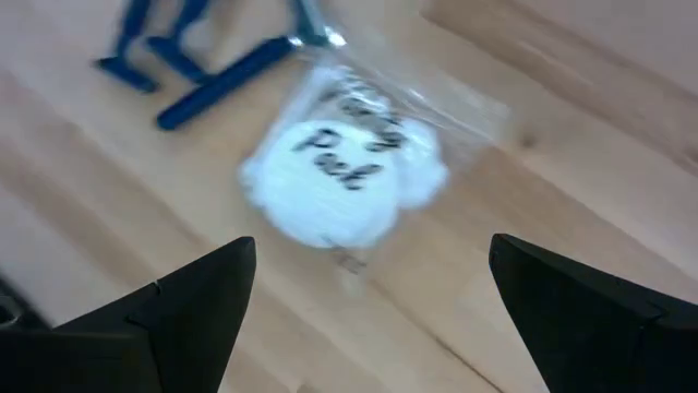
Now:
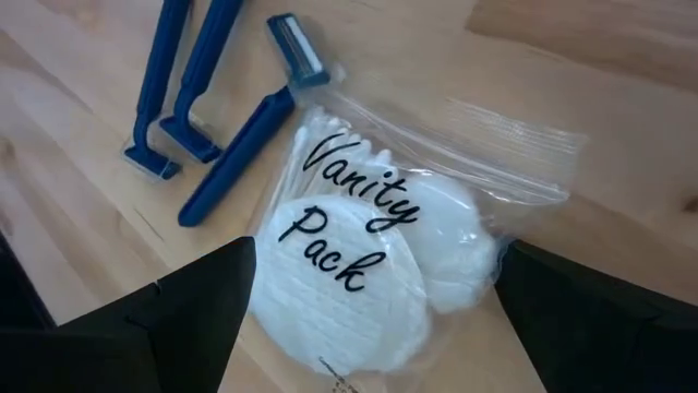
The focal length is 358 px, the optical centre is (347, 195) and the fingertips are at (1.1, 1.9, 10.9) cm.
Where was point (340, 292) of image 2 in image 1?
[342, 190]
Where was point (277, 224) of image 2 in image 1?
[292, 138]
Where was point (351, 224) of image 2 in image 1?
[356, 144]
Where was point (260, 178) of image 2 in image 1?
[238, 101]
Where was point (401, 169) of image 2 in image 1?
[396, 111]
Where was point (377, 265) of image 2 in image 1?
[375, 173]
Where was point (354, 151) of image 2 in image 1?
[363, 93]
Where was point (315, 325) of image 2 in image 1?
[318, 212]
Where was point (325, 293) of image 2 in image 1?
[329, 190]
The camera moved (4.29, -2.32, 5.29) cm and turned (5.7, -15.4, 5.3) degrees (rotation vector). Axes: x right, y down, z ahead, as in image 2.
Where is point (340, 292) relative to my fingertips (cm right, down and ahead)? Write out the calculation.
In image 1: (342, 190)
Lens distortion: small
Corrected for the turn = (342, 190) rotated by (-5.7, 15.4, -5.3) degrees = (442, 222)
Shift in x = 442 - 340 = 102 px
Pixels from centre = 442 - 347 = 95 px
Depth = (focal length * move right - pixels from centre * move ahead) / shift = (358 * 4.29 - 95 * 5.29) / 102 = (1535.82 - 502.55) / 102 = 1033.27 / 102 = 10.1 cm
Right of the camera = (x - centre x) * depth / focal length = (340 - 347) * 10.1 / 358 = -0.2 cm
Down from the camera = (y - centre y) * depth / focal length = (292 - 195) * 10.1 / 358 = 2.7 cm
From the fingertips = (right, down, depth) - fingertips = (-0.2, 2.7, 10.1) - (1.1, 1.9, 10.9) = (-1.3, 0.8, -0.8) cm
Would the fingertips close on that exact spot? yes
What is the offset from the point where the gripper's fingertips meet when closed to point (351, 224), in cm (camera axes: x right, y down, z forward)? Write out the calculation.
In image 1: (356, 144)
Lens distortion: small
Corrected for the turn = (356, 144) rotated by (-5.7, 15.4, -5.3) degrees = (451, 174)
Shift in x = 451 - 351 = 100 px
Pixels from centre = 451 - 347 = 104 px
Depth = (focal length * move right - pixels from centre * move ahead) / shift = (358 * 4.29 - 104 * 5.29) / 100 = (1535.82 - 550.16) / 100 = 985.66 / 100 = 9.9 cm
Right of the camera = (x - centre x) * depth / focal length = (351 - 347) * 9.9 / 358 = 0.1 cm
Down from the camera = (y - centre y) * depth / focal length = (224 - 195) * 9.9 / 358 = 0.8 cm
From the fingertips = (right, down, depth) - fingertips = (0.1, 0.8, 9.9) - (1.1, 1.9, 10.9) = (-1.0, -1.1, -1.0) cm
Would the fingertips close on that exact spot? maybe
